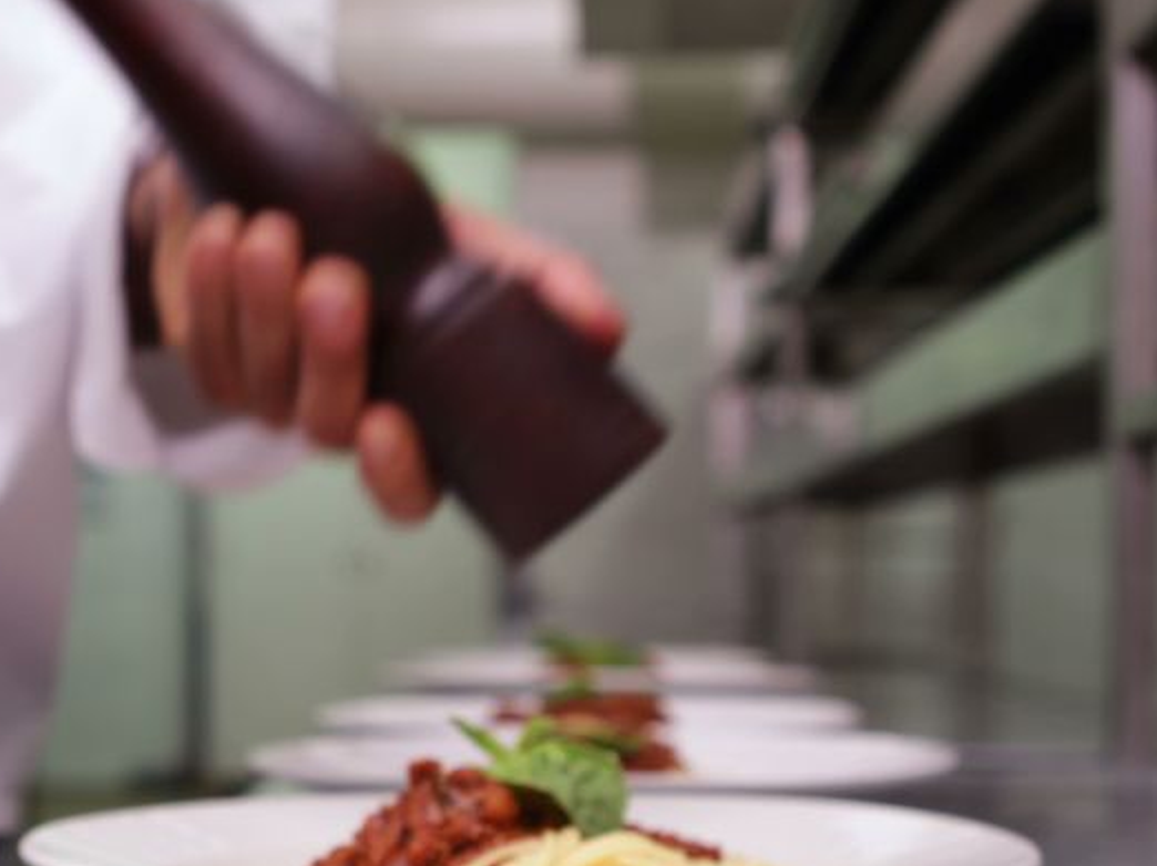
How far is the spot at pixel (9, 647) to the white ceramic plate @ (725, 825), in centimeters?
37.4 cm
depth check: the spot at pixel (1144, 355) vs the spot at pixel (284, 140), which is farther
The spot at pixel (1144, 355)
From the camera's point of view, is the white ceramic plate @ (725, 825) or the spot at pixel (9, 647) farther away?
The spot at pixel (9, 647)
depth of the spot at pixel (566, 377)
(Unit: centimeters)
78.4 cm
